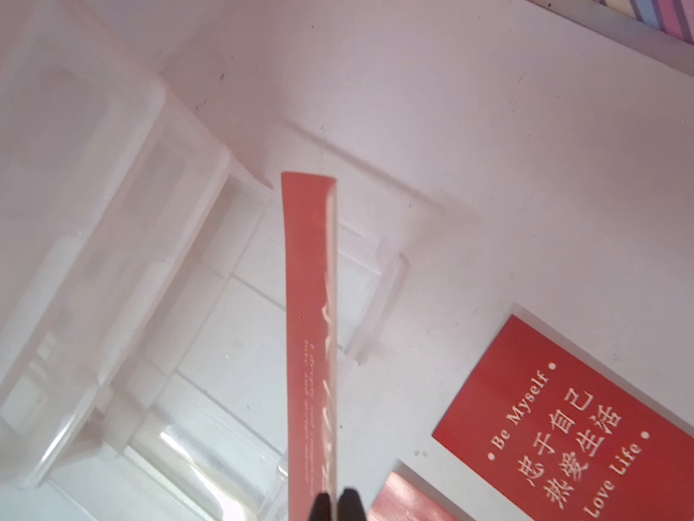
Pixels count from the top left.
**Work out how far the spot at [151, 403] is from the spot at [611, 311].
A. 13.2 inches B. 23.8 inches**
A

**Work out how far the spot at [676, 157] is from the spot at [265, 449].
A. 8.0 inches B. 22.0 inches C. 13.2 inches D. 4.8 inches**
C

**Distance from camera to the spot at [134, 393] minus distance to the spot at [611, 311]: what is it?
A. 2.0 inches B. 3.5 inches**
A

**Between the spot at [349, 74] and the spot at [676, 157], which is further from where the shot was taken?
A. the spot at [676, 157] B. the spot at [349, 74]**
B

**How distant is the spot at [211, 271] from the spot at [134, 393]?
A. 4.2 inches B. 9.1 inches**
A

